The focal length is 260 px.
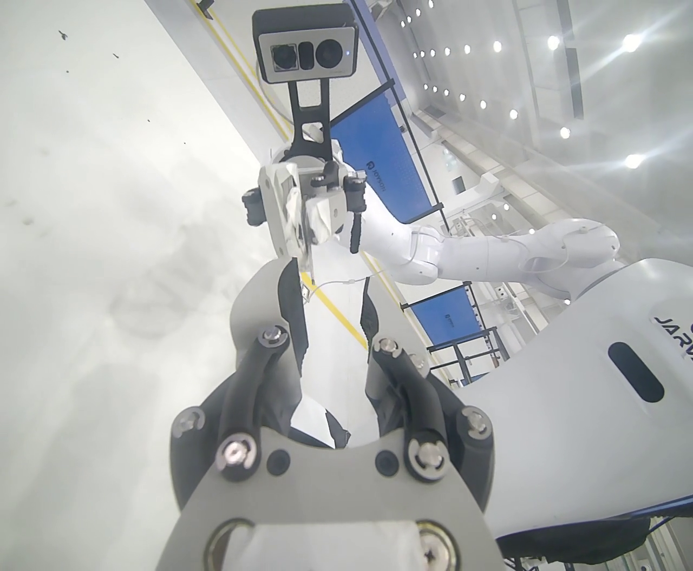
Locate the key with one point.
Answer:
(308,264)

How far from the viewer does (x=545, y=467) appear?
11.25 inches

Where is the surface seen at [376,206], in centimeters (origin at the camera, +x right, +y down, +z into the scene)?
(6.3, -12.6, 41.3)

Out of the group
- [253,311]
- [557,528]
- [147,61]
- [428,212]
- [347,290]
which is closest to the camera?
[253,311]

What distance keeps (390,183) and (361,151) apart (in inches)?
20.17

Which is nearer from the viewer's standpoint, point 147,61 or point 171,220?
point 171,220

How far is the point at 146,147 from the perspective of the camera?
315 millimetres

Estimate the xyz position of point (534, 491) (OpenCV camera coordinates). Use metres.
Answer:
(0.240, 0.253, 0.291)

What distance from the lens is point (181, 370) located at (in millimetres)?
258

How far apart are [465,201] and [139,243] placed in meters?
6.679

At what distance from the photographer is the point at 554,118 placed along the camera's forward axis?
389.9cm

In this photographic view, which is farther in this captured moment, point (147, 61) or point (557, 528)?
point (147, 61)

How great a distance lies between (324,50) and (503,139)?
6.721 meters

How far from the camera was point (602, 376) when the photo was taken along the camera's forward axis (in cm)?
27.4

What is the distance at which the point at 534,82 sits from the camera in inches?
150.67

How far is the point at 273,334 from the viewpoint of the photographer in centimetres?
9.0

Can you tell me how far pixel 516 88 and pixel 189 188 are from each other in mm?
6037

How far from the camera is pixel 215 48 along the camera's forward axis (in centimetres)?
215.9
